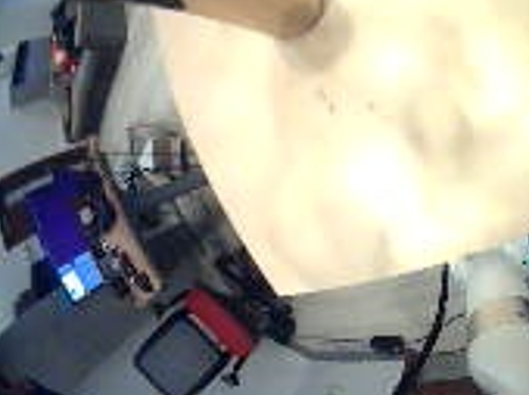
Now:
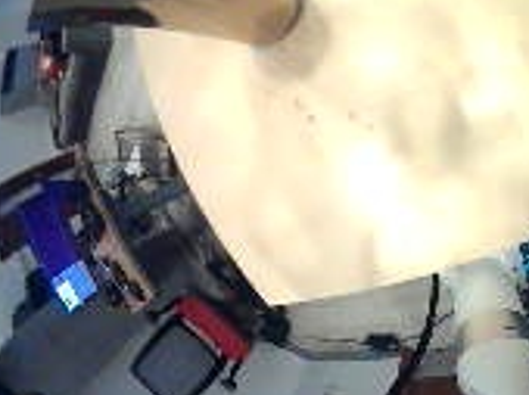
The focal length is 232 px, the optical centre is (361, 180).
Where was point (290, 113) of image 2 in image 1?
[309, 107]
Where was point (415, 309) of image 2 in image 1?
[420, 313]
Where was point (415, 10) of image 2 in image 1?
[430, 12]
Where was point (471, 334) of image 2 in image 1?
[482, 320]
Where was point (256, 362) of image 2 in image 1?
[260, 359]
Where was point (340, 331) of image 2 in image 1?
[345, 331]
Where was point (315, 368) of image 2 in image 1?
[318, 368]
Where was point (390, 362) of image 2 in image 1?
[394, 364]
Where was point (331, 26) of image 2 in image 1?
[351, 26]
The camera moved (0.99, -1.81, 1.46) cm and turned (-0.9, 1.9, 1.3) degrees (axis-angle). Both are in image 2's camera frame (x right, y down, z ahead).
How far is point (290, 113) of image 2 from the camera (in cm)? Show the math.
Match in image 1: (309, 107)
Lens distortion: small
With the camera's turn undone = (309, 107) rotated by (0.9, -1.9, -1.3) degrees = (299, 104)
Disparity in x = 299 - 290 = 9 px, too small to triangulate
Depth by eye ~ 29.4 cm
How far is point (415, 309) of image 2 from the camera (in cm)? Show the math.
Match in image 1: (420, 313)
Lens distortion: too large to triangulate
Depth by eye ~ 125.8 cm
